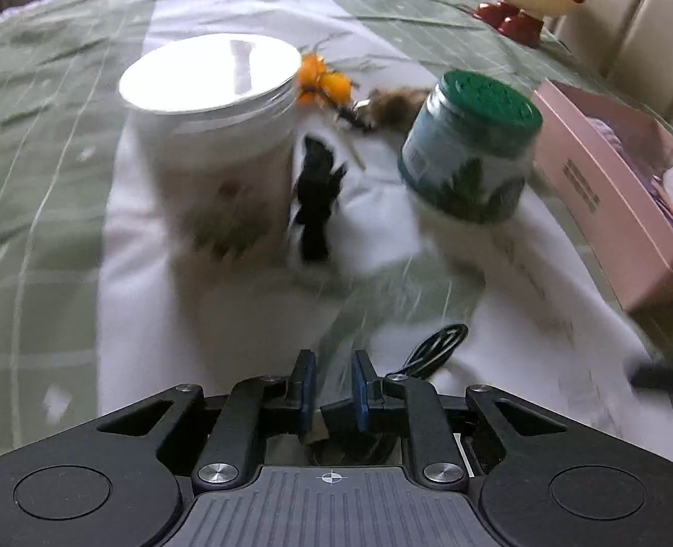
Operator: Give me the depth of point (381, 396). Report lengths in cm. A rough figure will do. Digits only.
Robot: 10
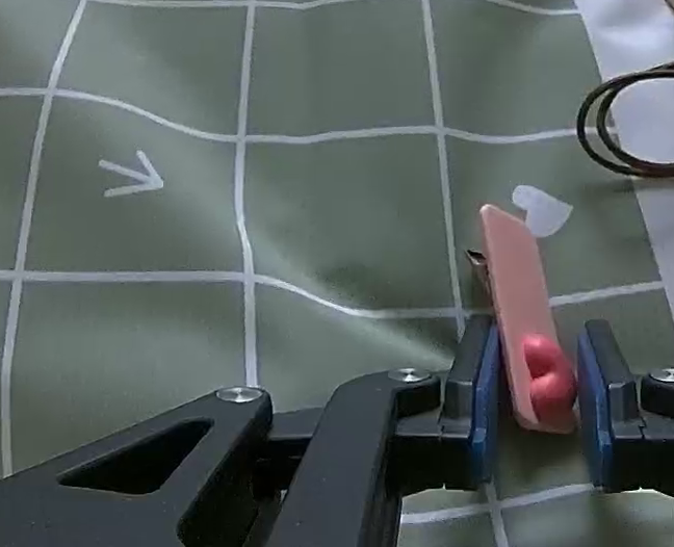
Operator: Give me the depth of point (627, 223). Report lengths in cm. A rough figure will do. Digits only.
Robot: 18
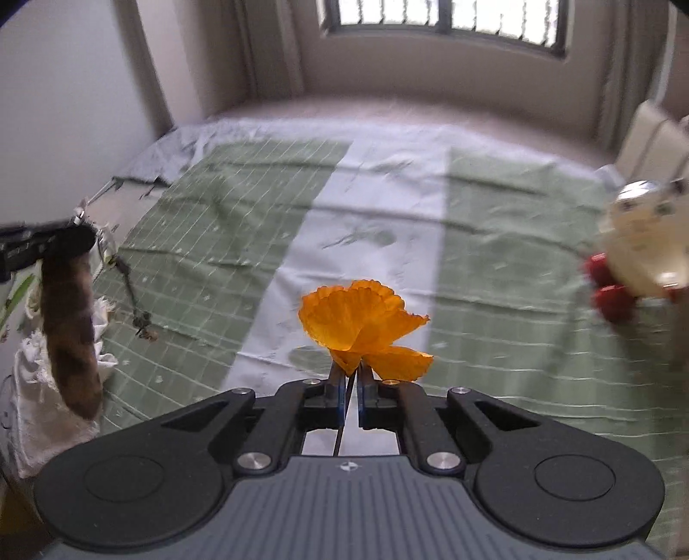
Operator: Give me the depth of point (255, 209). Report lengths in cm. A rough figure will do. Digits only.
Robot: 75
